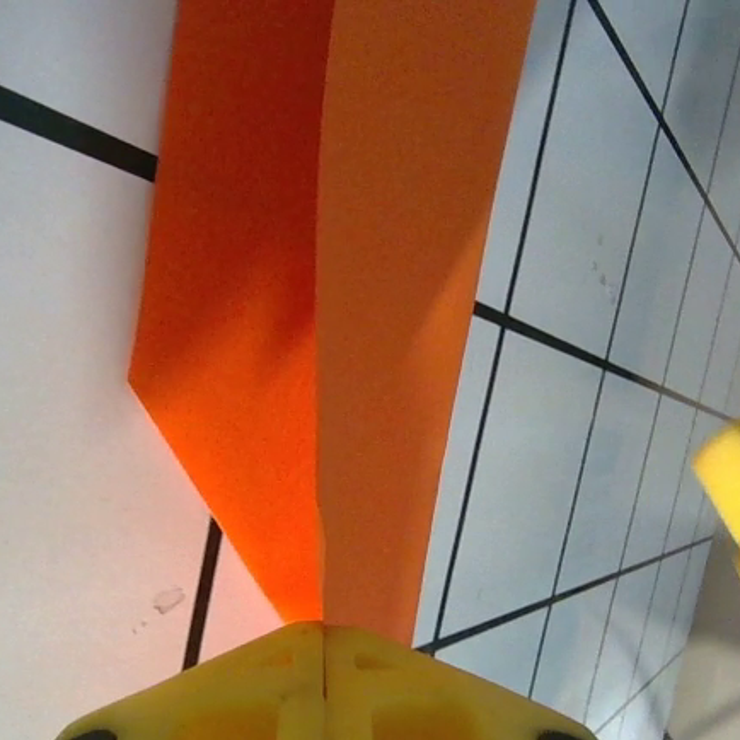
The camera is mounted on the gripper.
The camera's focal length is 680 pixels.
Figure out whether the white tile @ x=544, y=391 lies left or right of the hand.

Right

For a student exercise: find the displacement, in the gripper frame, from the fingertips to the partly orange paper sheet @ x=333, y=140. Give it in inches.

Right by 0.1 in; up by 2.5 in; forward by 2.3 in

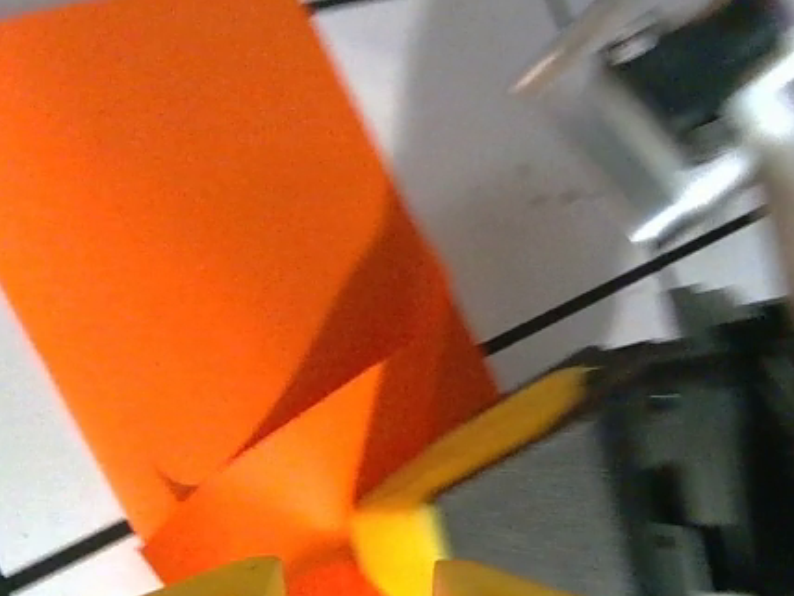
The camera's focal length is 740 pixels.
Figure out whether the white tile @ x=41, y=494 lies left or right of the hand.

Left

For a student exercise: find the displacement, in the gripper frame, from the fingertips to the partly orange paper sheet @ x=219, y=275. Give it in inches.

Left by 1.2 in; up by 0.3 in; forward by 3.4 in

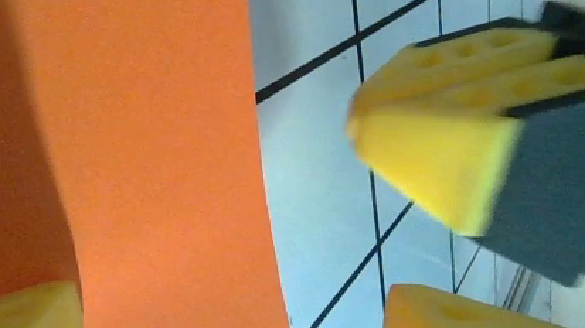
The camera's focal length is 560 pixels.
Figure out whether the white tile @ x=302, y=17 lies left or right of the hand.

Right

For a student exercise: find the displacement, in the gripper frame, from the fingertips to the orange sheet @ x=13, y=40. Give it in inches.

Left by 1.7 in; up by 1.4 in; forward by 1.4 in

